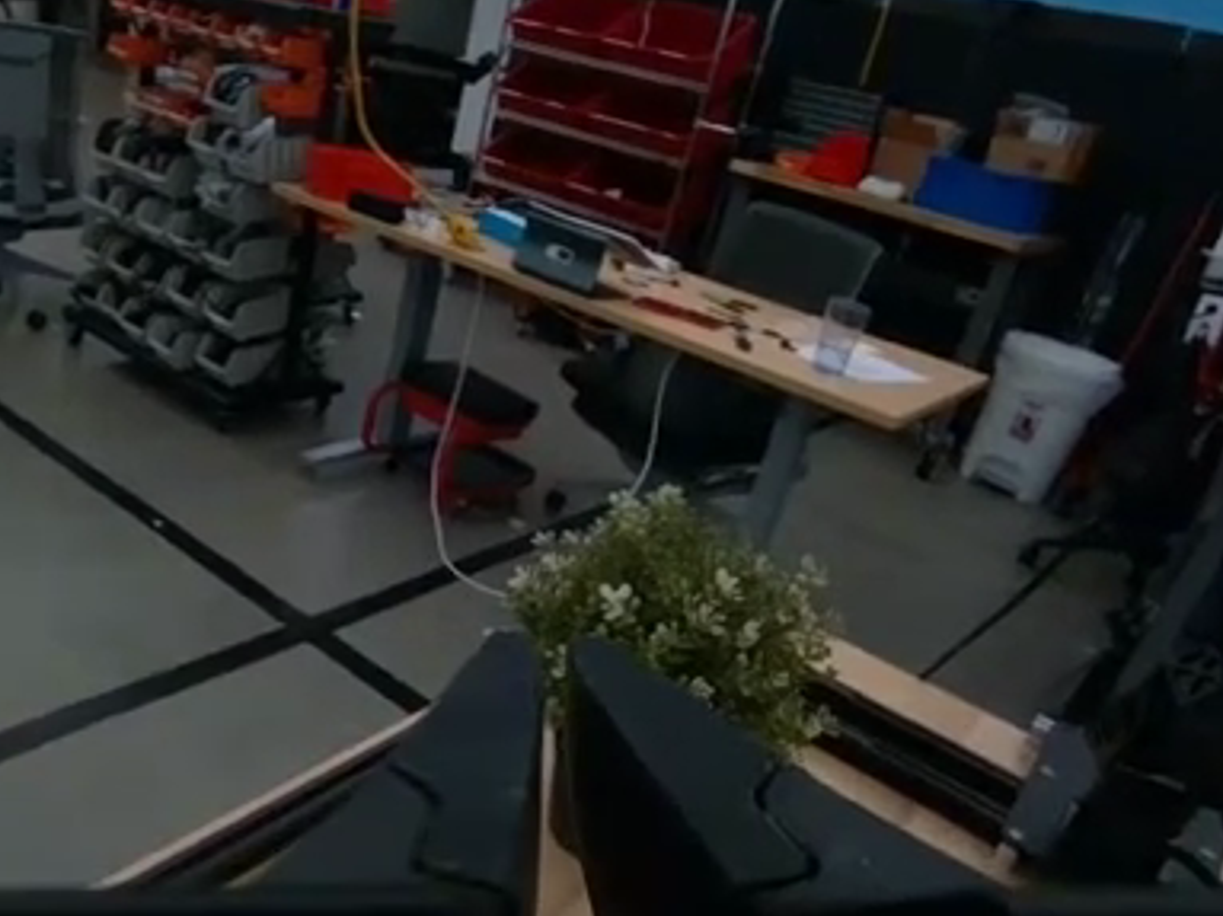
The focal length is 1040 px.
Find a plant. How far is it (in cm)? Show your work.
Pixel: (649, 582)
Edge pixels: (512, 583), (828, 634)
Span in the image = √((828 − 512)² + (634 − 583)²) = 320 px
Physical span ≈ 17.4 cm
Depth = focal length × physical span / span in the image = 1040 × 17.4 / 320 = 56.5 cm
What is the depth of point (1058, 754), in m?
0.786
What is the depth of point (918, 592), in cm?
335.3
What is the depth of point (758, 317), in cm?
259.9
